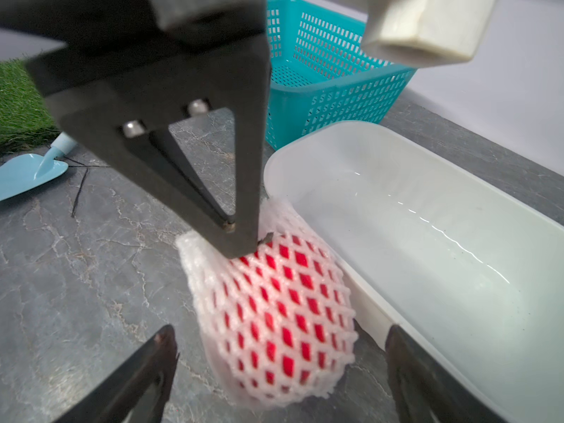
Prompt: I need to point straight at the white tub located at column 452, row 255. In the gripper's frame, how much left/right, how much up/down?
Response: right by 16.5 centimeters, down by 5.4 centimeters

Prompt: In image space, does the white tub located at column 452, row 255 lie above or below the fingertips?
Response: above

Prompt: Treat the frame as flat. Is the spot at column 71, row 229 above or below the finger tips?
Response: above

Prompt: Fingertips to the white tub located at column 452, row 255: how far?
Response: 21.2 centimeters

